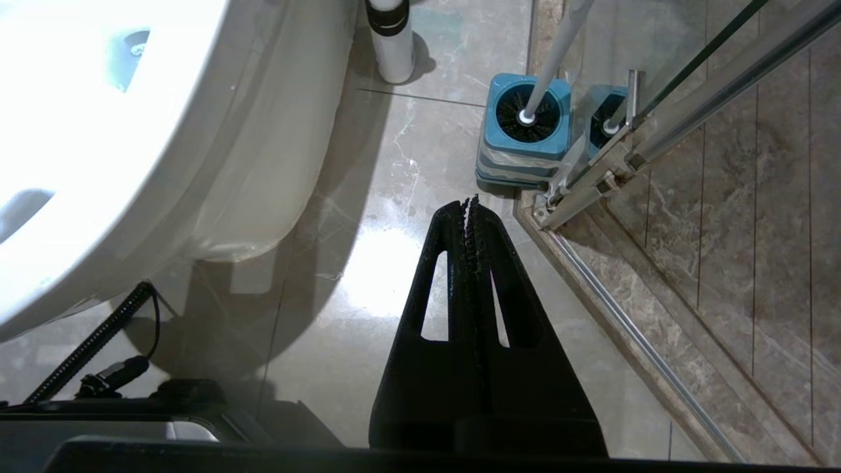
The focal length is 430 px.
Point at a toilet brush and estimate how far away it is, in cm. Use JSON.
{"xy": [523, 142], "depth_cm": 51.9}
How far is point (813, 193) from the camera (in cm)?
66.5
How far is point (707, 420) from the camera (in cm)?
56.2
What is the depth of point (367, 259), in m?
0.667
